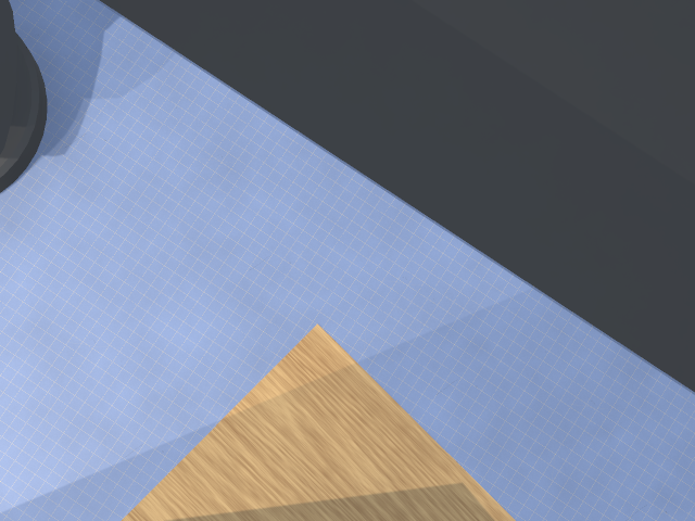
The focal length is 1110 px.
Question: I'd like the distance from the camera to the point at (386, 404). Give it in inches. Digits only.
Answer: 29.7

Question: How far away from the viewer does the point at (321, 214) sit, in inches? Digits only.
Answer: 30.3

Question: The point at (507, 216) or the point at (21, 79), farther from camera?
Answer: point at (507, 216)

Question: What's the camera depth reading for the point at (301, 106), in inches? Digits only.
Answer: 67.3

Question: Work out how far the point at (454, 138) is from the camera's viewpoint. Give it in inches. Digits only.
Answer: 67.7

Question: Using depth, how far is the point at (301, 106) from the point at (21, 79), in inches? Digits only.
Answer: 39.3

